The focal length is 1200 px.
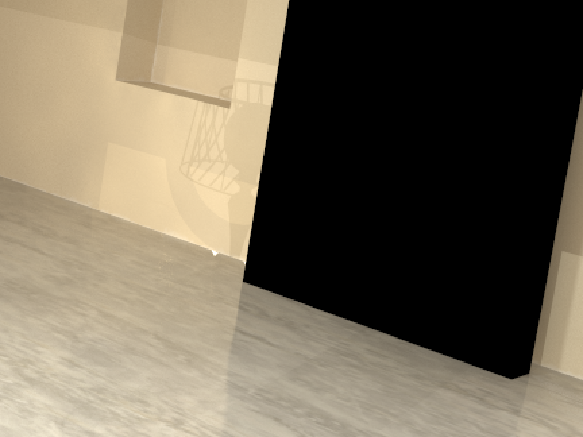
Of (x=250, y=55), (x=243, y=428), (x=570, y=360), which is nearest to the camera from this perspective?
(x=243, y=428)

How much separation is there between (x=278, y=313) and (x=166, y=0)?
190 centimetres

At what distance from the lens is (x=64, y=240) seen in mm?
4851

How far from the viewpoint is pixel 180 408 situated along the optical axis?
10.6 feet

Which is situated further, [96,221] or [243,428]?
[96,221]

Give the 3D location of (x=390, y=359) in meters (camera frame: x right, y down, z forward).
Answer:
(0.33, 0.46, 4.00)

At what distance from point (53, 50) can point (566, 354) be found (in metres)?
2.86

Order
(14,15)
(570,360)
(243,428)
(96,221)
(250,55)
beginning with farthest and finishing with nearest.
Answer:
1. (14,15)
2. (96,221)
3. (250,55)
4. (570,360)
5. (243,428)

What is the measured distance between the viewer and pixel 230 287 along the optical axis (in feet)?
15.0

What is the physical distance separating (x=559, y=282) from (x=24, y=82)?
9.51 feet

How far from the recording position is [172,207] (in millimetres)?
5255

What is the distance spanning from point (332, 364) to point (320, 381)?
18cm

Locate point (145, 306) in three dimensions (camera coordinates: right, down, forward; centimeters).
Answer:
(-50, 30, 412)

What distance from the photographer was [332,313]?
4433 millimetres

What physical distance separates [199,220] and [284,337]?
4.08ft

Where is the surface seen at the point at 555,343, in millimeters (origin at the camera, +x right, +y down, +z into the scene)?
(910, 427, 4197)

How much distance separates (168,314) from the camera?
13.4ft

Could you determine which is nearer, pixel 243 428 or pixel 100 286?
pixel 243 428

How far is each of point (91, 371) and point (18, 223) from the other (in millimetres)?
1763

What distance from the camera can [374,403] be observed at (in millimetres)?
3542

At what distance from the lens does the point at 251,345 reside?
12.8 ft

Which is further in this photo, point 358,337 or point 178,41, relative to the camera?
point 178,41

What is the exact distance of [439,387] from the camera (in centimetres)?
380
